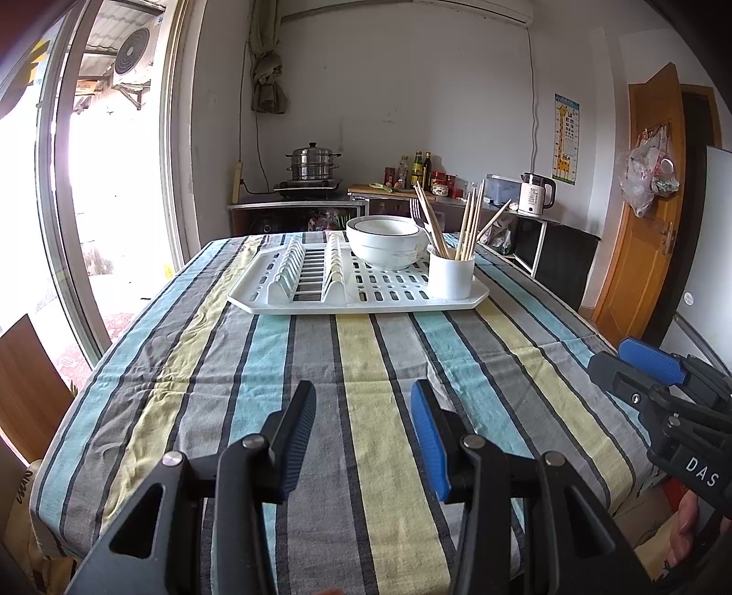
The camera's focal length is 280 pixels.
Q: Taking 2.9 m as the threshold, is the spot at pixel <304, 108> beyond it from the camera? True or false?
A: False
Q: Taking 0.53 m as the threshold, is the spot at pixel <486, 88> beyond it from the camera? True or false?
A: True
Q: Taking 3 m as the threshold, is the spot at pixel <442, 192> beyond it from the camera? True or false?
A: False
